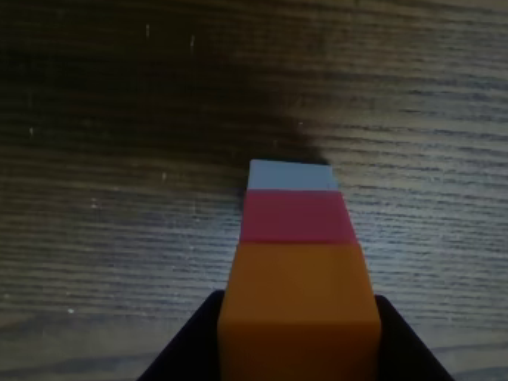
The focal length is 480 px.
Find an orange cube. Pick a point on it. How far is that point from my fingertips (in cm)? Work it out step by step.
Where the fingertips would meet: at (293, 324), depth ≈ 9.6 cm
Orange cube: at (297, 322), depth ≈ 7.8 cm
Forward = object depth − fingertip depth = 7.8 − 9.6 = -1.8 cm
Right of the fingertips ≈ 0.1 cm
Down from the fingertips ≈ -0.7 cm
Total distance = √(forward² + right² + down²) = √((-1.8)² + 0.1² + (-0.7)²) = 1.9 cm
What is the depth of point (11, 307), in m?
0.16
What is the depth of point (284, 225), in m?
0.11
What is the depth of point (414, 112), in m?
0.15
